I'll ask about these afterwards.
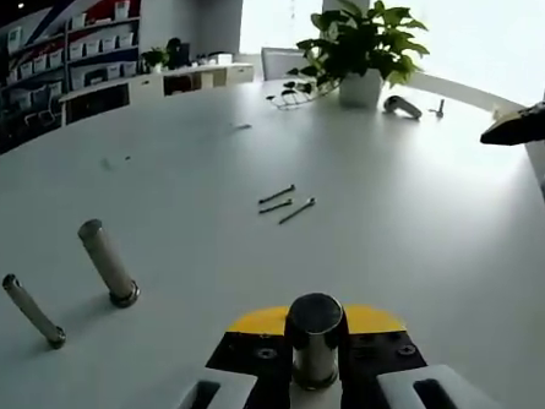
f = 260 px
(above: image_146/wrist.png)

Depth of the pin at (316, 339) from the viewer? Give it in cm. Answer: 8.8 centimeters
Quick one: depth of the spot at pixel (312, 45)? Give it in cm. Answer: 65.6 centimeters
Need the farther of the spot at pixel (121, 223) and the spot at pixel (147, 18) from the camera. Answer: The spot at pixel (147, 18)
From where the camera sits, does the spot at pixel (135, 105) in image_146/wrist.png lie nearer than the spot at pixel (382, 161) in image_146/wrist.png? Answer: No
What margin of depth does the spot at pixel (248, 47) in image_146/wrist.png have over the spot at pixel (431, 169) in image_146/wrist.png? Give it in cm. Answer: 326.0 centimeters
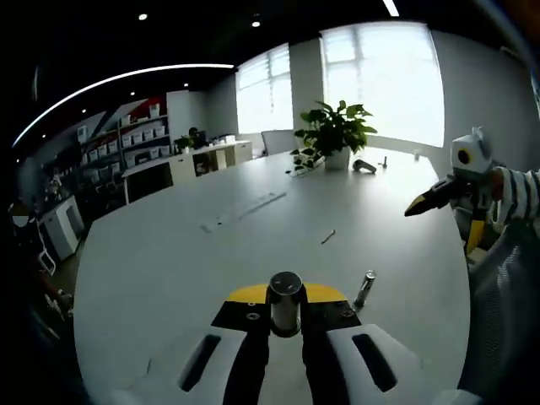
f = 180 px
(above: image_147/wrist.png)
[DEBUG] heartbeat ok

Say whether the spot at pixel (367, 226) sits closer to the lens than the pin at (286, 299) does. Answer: No
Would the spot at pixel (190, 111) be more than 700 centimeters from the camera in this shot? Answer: No
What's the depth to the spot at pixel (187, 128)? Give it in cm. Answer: 435.4 centimeters
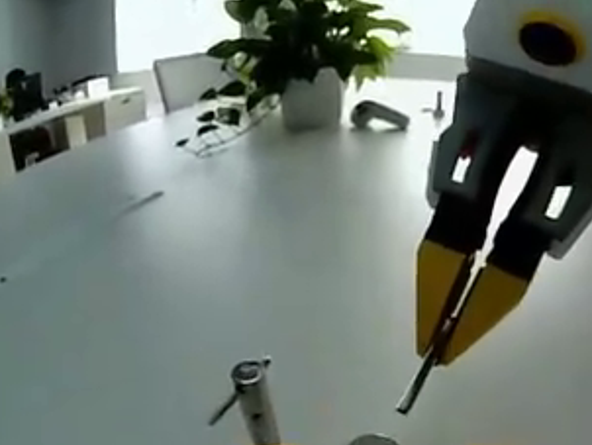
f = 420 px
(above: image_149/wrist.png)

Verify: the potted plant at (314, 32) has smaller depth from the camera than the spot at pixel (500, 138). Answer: No
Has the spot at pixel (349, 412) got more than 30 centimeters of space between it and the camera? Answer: No
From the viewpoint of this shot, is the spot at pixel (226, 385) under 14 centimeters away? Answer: No
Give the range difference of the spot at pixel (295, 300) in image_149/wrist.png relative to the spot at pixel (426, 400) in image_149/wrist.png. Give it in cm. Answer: 10.1 centimeters
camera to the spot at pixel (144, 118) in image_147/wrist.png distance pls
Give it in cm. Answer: 325.8 centimeters
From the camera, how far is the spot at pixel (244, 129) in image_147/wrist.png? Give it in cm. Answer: 396.6 centimeters
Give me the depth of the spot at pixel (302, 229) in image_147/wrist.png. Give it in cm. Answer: 40.9 centimeters
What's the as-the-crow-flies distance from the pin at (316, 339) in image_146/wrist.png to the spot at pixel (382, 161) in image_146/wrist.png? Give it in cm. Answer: 35.3 centimeters
